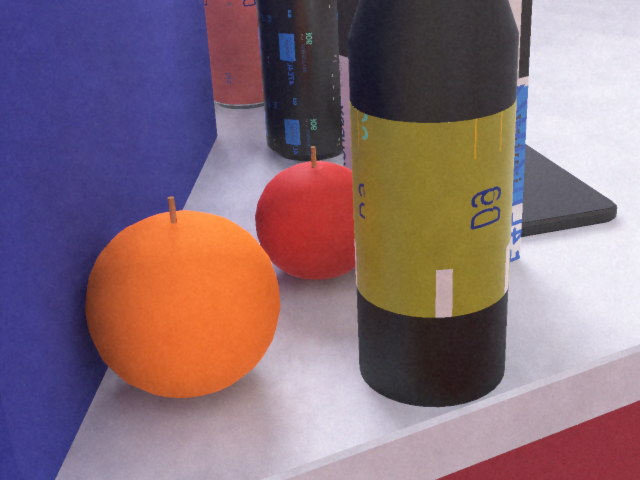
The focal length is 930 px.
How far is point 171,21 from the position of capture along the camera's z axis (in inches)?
20.89

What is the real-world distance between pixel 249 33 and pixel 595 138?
10.40 inches

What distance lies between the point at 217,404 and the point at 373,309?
7.4cm

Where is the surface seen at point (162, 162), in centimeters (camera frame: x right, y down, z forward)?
(-8.5, -4.2, 50.2)

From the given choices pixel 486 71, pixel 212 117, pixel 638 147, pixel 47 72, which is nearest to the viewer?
pixel 486 71

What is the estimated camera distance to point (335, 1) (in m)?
0.57

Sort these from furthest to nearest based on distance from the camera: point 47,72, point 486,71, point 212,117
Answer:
point 212,117
point 47,72
point 486,71

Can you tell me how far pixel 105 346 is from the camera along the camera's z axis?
1.142ft

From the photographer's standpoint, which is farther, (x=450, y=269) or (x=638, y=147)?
(x=638, y=147)

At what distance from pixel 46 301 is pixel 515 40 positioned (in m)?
0.19

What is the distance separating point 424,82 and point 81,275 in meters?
0.16

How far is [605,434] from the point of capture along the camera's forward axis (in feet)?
4.91

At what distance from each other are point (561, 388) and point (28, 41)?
243 mm

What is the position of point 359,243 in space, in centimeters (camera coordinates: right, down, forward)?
(1.5, 0.1, 35.2)

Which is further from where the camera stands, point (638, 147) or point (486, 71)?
point (638, 147)

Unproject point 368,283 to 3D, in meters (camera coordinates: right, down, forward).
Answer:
(0.018, 0.017, 0.353)

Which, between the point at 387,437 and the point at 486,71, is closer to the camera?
the point at 486,71

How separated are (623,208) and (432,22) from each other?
0.26 m

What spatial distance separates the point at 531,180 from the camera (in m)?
0.54

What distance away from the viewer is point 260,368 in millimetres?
391

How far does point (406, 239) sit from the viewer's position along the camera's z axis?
1.089 feet

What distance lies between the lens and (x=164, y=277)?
1.104 feet

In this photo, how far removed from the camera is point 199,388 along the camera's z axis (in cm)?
35.2
